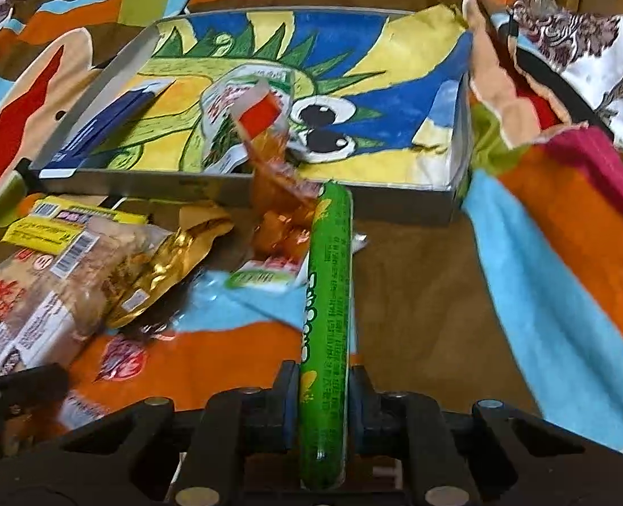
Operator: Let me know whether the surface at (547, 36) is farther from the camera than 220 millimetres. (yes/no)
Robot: Yes
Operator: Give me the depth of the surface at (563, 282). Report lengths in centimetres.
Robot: 16.0
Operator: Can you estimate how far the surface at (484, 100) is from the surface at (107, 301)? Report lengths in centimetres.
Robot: 28.0
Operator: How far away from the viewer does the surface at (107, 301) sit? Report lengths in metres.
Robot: 0.198
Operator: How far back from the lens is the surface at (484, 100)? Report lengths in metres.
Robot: 0.281
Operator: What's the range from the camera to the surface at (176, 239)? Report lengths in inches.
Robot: 8.9
